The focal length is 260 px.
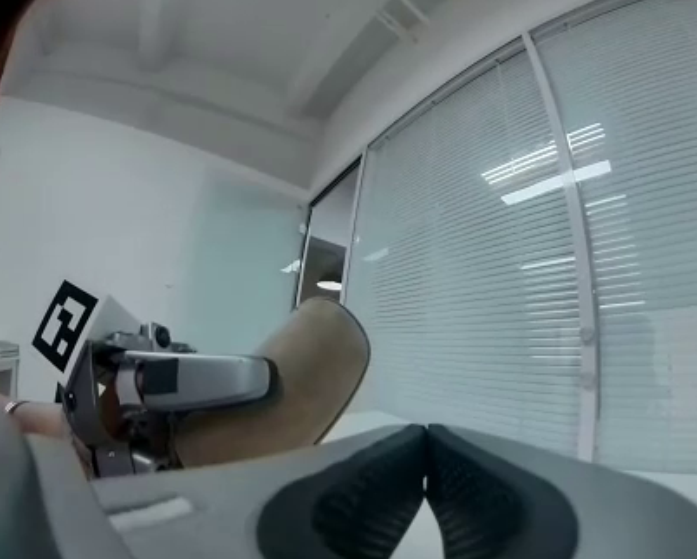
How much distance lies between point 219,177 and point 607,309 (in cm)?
264.3

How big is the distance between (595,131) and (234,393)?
90.7 cm

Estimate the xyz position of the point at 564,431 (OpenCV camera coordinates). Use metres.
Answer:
(0.455, 0.343, 0.392)

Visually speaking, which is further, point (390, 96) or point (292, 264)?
point (292, 264)

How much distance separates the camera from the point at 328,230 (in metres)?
2.428

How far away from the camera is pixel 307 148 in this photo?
280.0cm

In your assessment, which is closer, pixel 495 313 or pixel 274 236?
pixel 495 313

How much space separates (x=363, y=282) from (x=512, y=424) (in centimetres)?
92.9

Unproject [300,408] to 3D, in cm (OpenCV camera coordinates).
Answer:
(-3.3, 8.1, 16.0)

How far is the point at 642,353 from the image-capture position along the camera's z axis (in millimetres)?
293

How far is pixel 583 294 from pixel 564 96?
26.05 inches

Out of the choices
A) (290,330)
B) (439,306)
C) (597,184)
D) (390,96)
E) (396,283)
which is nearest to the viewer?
(290,330)

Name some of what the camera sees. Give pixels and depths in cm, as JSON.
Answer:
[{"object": "held case", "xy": [297, 372], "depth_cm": 16.6}]

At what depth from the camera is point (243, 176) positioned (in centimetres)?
230.9

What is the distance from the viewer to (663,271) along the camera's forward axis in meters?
0.283

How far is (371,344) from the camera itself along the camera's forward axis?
1115 millimetres

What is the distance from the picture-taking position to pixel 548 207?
553mm

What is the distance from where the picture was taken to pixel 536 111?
63.8cm
